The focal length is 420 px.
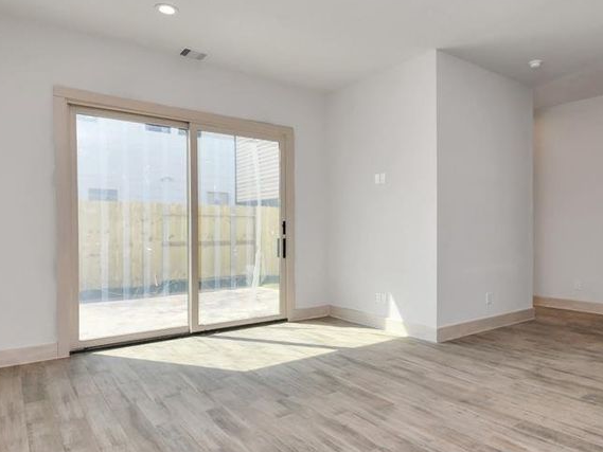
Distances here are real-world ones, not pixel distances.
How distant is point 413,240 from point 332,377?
6.24 ft

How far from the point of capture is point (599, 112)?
18.7ft

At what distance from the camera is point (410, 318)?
178 inches

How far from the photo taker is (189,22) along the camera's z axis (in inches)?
154

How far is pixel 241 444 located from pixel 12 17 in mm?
3999

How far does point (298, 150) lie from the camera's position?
5579mm

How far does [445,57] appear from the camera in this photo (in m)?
4.39

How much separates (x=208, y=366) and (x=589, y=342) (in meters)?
3.78

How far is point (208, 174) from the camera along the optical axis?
498cm

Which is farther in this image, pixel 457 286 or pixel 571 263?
pixel 571 263

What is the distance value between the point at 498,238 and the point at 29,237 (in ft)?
15.7

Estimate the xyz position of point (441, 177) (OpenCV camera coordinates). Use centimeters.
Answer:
(147, -51, 431)

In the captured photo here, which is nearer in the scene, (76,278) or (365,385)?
(365,385)

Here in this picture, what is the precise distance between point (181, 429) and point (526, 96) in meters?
5.37

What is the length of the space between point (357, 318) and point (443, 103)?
2695mm

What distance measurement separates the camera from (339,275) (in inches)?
219

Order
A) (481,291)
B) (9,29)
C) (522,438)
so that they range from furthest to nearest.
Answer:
(481,291), (9,29), (522,438)

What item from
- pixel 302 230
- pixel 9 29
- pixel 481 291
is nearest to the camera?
pixel 9 29

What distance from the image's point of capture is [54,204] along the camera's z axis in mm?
4073

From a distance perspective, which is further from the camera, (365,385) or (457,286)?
(457,286)

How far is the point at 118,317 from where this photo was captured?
442 cm

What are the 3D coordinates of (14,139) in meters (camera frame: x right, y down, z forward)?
(-2.43, -0.74, 3.93)

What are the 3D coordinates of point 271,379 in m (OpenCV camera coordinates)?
(-0.21, 1.18, 3.26)
